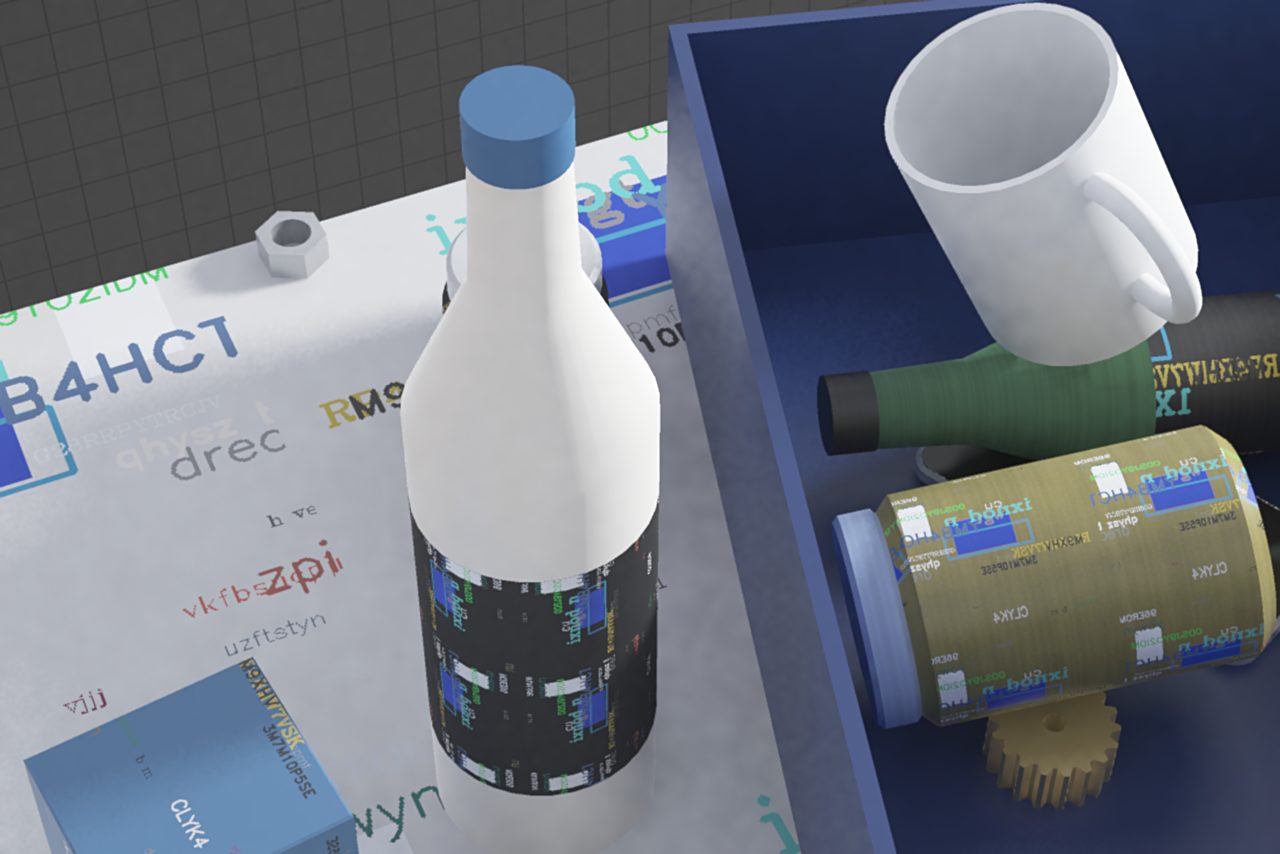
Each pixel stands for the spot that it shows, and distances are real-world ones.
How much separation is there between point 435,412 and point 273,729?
10.4 centimetres

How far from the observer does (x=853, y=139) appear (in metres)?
1.026

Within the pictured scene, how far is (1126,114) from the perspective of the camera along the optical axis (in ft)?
2.817

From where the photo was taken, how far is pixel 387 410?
3.297 ft

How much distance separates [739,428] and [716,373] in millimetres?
50

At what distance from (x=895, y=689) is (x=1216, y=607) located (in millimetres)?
107

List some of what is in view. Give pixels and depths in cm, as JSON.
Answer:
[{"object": "nut", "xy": [291, 233], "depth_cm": 106.5}]

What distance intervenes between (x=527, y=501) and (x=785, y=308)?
33.2 cm

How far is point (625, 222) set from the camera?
3.537 ft

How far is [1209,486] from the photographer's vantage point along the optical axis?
83.0 centimetres

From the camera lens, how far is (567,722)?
0.807 metres

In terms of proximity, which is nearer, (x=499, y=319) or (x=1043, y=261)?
(x=499, y=319)

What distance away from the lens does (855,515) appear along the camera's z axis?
0.859m

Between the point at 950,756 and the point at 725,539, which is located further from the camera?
the point at 725,539

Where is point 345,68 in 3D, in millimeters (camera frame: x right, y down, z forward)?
(-145, -177, 1267)

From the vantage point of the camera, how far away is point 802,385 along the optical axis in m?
1.010

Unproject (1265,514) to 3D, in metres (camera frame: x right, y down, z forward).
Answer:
(0.233, 0.033, 0.955)

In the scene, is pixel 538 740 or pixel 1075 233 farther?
pixel 1075 233
